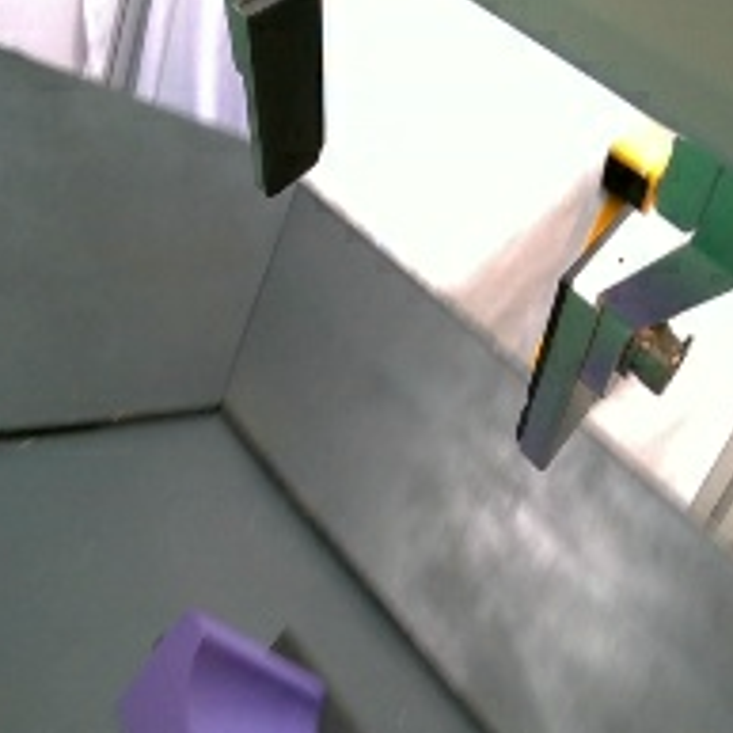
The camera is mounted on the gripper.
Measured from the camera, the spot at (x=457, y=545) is 46 centimeters away.
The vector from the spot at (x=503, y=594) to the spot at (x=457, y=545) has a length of 4 centimeters.
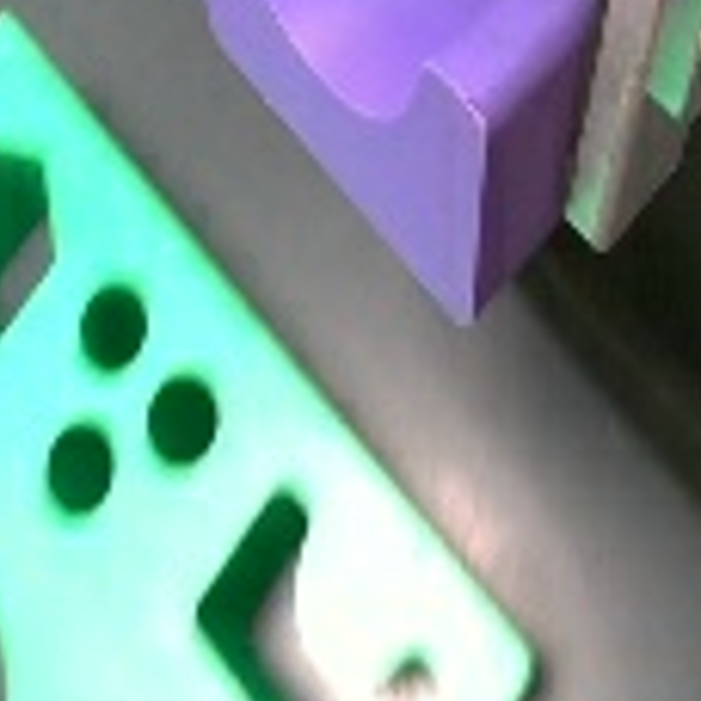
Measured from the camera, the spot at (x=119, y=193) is 30 centimeters away.
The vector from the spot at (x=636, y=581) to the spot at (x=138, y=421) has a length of 15 centimeters.
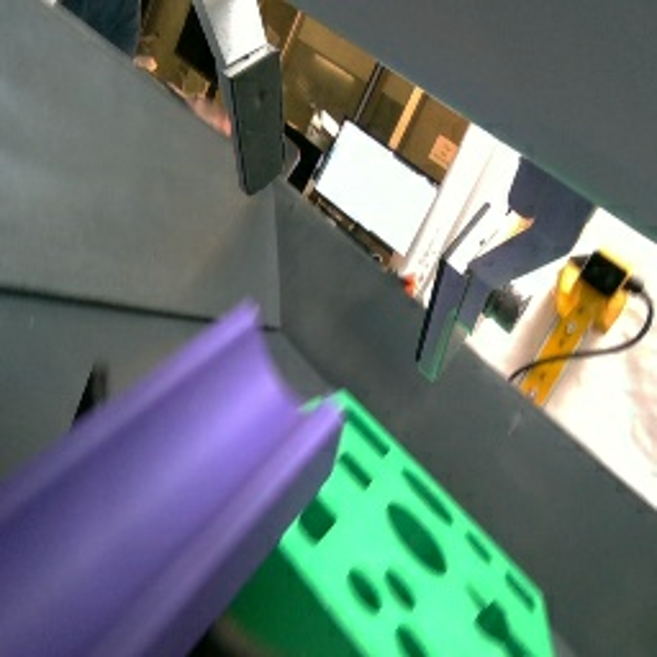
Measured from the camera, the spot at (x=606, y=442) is 53 centimeters away.
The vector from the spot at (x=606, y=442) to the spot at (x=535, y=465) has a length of 14 centimeters.
